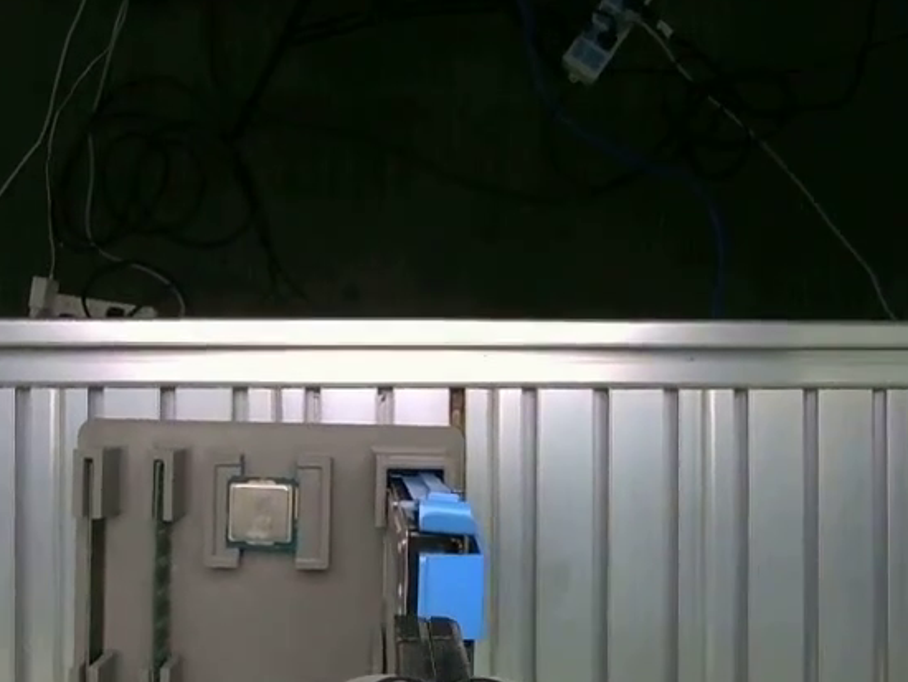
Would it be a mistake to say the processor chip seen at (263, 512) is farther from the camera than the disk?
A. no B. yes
A. no
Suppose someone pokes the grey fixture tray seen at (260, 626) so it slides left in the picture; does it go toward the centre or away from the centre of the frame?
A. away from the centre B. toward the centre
A. away from the centre
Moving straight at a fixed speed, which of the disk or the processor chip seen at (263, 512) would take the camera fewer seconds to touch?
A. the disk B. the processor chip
A. the disk
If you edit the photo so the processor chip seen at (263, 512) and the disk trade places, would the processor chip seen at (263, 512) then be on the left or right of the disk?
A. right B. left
A. right
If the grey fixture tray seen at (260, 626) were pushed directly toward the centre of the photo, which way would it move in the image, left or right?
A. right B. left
A. right
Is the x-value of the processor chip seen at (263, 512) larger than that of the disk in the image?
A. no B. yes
A. no
